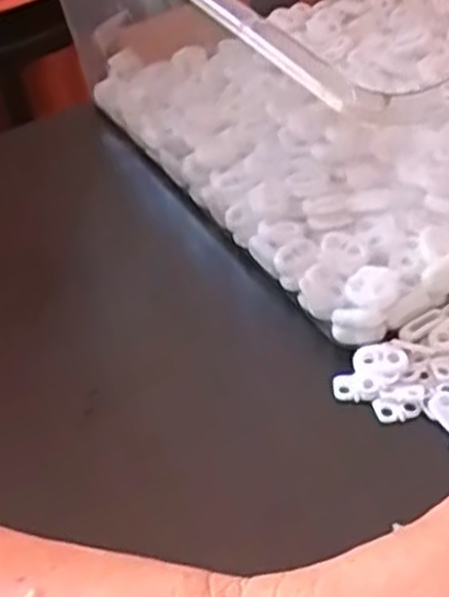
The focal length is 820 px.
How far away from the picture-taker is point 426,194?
39.7cm

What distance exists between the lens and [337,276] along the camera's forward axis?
369 millimetres

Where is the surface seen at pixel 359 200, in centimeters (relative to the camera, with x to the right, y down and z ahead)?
(6.4, -4.6, 39.9)

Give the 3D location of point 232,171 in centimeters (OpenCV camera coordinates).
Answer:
(0.4, -6.3, 41.7)

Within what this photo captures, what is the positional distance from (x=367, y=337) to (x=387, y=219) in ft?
0.219

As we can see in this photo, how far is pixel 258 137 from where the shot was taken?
0.431m

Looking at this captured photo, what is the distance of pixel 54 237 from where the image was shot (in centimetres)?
46.7

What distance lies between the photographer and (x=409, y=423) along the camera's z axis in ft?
1.111

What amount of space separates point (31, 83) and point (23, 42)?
0.038 m

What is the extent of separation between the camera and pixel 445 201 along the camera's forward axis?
395mm

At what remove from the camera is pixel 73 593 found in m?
0.220

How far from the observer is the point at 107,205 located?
0.459 metres

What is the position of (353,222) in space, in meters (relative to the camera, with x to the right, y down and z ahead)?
(0.060, -0.035, 0.393)

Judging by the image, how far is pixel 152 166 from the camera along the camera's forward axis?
465mm
